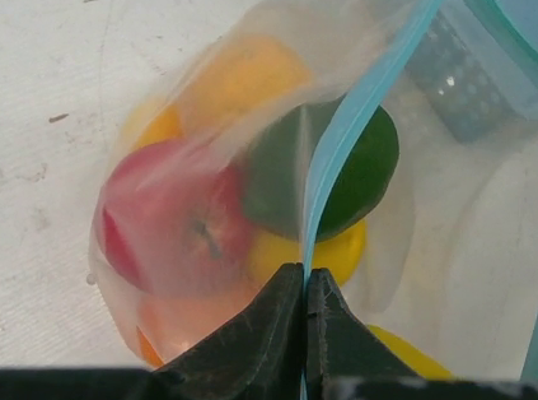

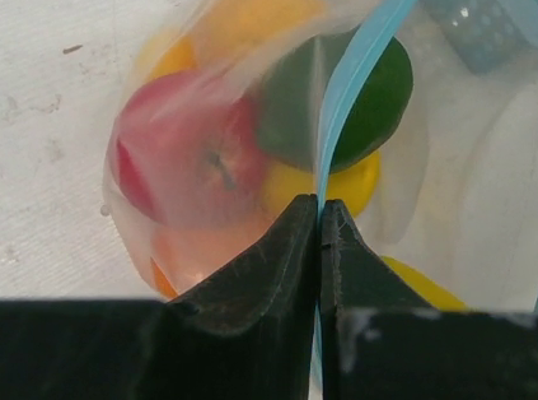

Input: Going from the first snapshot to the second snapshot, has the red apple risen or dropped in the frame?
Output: Risen.
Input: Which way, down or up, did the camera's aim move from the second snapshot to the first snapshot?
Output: Up.
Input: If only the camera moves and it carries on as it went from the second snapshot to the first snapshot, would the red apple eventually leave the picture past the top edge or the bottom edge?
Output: The bottom edge.
